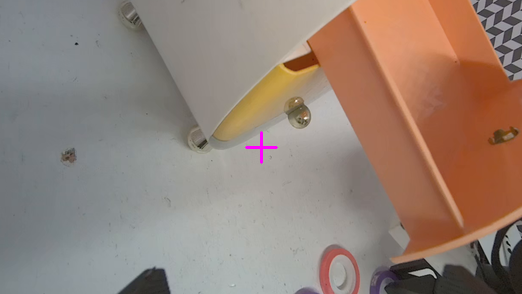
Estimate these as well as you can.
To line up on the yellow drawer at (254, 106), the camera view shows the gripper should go up.
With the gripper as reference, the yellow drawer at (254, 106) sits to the left.
